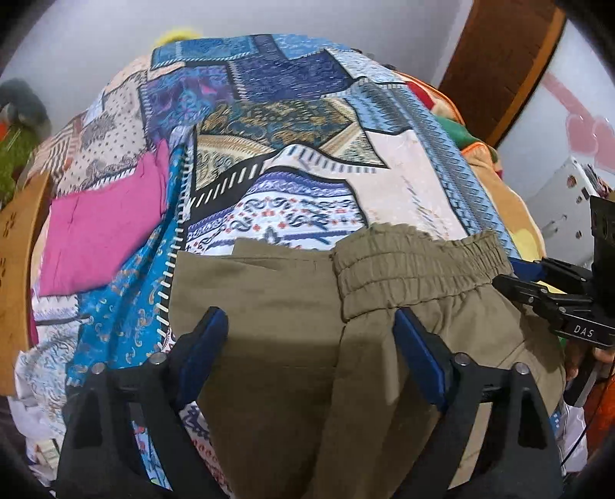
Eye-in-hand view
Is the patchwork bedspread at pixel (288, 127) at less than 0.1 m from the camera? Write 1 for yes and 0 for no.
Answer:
0
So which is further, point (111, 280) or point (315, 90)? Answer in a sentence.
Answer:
It would be point (315, 90).
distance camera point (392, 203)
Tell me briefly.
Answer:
Looks like 0.213 m.
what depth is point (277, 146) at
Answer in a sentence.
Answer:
The depth is 0.195 m.
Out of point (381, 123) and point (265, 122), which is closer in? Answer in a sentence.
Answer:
That's point (265, 122).
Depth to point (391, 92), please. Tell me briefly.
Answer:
Around 0.341 m.
